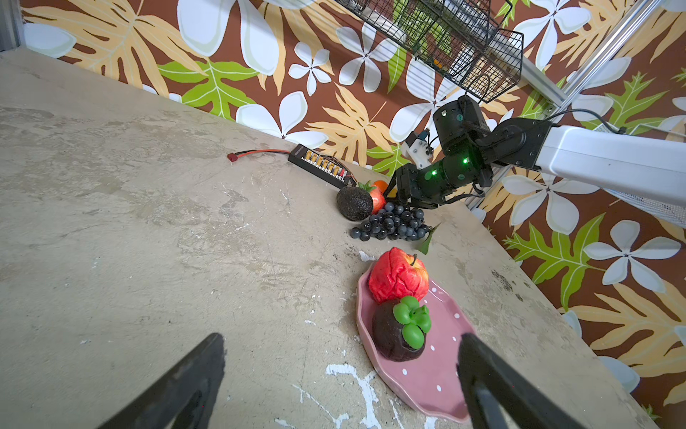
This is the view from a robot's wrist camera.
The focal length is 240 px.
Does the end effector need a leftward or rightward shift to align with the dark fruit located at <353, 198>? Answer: Right, as far as I can tell.
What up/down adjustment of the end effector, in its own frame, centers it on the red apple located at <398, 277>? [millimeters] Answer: Move the gripper 111 mm down.
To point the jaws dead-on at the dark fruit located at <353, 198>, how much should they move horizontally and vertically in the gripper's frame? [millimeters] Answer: Move 23 mm right and 85 mm down.
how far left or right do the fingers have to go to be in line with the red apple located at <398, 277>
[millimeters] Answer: Should be 70 mm right.
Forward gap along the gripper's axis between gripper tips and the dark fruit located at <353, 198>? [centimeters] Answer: Approx. 32.8 cm.
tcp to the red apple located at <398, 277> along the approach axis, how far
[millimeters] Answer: About 166 mm, forward only.
